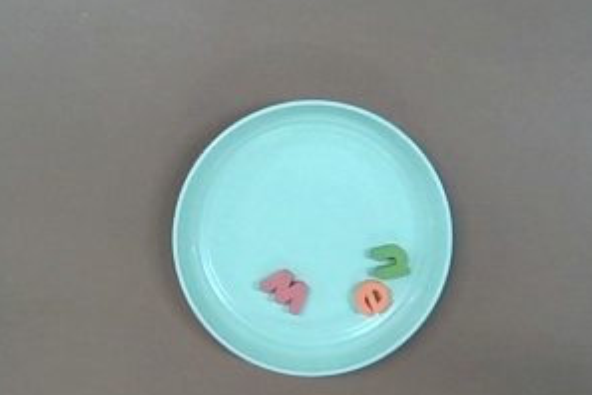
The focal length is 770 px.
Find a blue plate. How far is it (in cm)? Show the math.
Position in the image: (309, 184)
Edge pixels: (174, 238), (451, 238)
Size in the image = 451 − 174 = 277 px
Real size ≈ 19.7 cm
Distance from the camera = focal length × real size ÷ size in the image = 770 × 19.7 ÷ 277 = 54.8 cm
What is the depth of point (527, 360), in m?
0.584
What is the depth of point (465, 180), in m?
0.560
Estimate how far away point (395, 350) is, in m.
0.586
